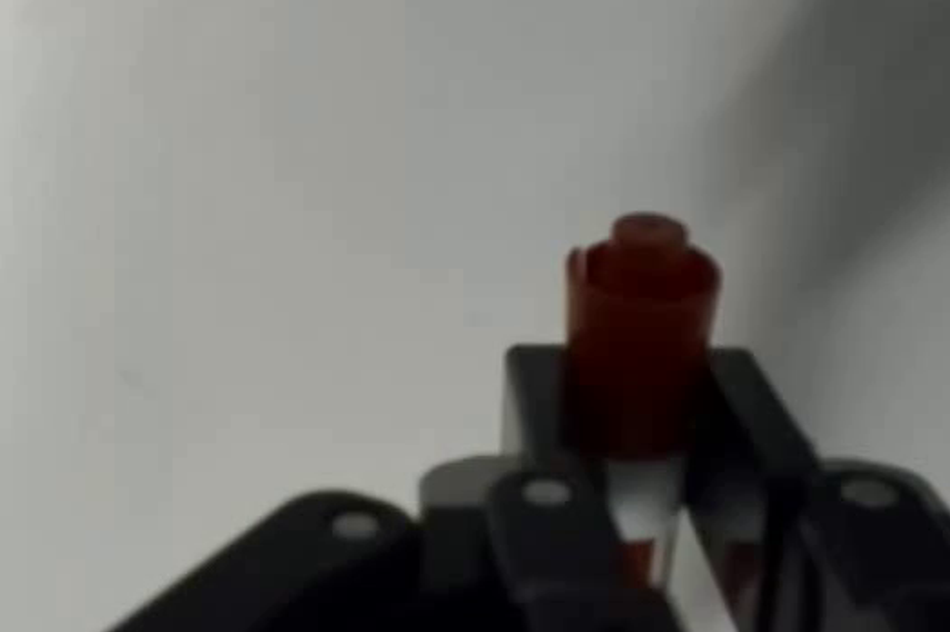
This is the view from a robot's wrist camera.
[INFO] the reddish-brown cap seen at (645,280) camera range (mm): 159
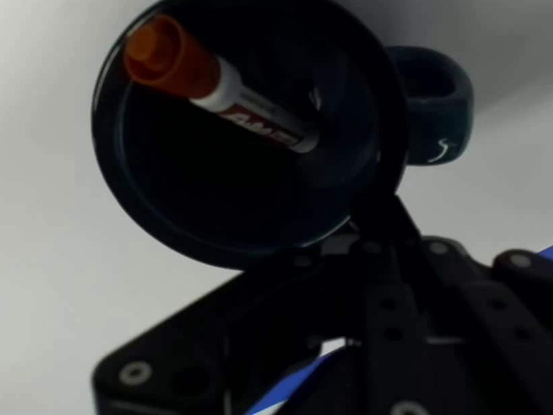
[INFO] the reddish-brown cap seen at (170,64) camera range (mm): 129
